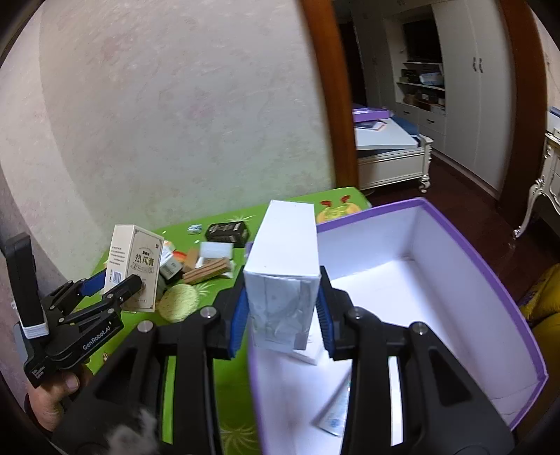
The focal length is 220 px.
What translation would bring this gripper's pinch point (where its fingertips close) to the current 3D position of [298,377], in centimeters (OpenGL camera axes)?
(1.8, -15.4, -8.0)

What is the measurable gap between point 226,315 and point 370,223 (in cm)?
22.8

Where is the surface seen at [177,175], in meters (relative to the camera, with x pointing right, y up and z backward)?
(-0.261, 0.110, -0.482)

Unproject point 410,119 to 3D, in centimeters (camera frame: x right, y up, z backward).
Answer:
(157.5, 123.7, -213.0)

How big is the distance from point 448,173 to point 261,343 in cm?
224.0

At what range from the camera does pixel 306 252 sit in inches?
4.21

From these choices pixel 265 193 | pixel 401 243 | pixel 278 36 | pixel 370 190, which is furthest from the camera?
pixel 370 190

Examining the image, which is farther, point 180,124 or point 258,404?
point 180,124

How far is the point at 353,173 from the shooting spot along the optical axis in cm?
50.7

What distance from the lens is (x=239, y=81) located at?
373mm

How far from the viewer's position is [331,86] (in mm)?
379

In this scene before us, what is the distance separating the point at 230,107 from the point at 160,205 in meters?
0.32

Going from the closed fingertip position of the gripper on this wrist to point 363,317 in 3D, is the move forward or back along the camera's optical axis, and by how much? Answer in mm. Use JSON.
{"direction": "back", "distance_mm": 55}

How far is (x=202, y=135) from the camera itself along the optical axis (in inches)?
17.10

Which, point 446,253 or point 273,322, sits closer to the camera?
point 273,322

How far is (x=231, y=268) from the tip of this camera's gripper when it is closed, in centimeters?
25.7

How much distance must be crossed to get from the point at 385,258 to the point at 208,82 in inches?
18.52

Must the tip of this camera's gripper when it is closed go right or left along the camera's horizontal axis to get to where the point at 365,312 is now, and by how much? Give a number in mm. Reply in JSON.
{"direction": "right", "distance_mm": 32}

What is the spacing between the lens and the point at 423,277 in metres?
0.27

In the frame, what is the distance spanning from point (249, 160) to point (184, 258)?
25.9 cm

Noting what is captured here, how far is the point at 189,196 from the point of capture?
0.52 m

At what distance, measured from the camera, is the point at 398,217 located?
0.853ft

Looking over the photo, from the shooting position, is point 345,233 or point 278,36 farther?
point 278,36

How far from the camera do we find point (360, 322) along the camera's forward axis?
0.07 m

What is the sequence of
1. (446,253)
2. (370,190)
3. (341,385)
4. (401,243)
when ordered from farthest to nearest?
1. (370,190)
2. (401,243)
3. (446,253)
4. (341,385)

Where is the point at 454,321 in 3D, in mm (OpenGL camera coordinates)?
(229, -136, -196)

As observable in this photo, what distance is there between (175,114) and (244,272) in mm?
452
